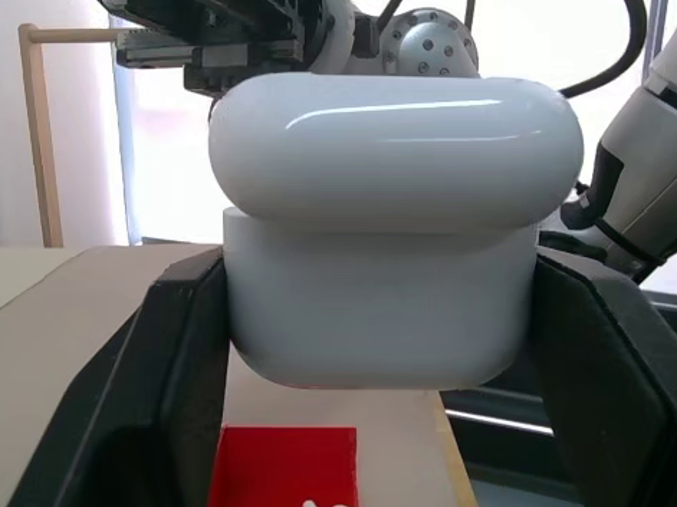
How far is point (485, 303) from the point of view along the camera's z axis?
87 millimetres

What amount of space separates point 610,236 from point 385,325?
0.256 meters

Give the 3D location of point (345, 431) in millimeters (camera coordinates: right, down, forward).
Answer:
(3, 92, 288)

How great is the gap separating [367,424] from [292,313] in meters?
0.272

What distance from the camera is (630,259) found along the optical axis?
0.304 m

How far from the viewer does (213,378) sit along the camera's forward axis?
0.083m

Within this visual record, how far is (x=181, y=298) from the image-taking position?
3.06 inches

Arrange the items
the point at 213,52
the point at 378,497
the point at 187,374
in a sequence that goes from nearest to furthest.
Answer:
the point at 187,374 < the point at 213,52 < the point at 378,497

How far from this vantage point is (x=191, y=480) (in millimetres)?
69

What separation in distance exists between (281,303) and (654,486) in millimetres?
54

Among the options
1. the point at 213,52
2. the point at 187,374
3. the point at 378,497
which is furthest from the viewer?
the point at 378,497

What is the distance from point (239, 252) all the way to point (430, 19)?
0.745 feet

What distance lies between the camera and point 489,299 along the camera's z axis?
0.087 m

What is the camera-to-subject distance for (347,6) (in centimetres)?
22.0

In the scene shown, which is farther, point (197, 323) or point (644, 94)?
point (644, 94)

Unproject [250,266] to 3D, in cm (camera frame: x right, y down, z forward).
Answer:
(-1.4, 0.2, 8.6)

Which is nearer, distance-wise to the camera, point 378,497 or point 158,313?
point 158,313

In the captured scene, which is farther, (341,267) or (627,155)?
(627,155)

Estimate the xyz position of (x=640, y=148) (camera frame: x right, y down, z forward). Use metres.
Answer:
(0.154, -0.054, 0.283)

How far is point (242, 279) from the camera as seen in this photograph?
0.288ft

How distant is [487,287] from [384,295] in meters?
0.016

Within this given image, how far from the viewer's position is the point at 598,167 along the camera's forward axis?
0.306m

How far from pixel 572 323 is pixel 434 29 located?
22.7cm
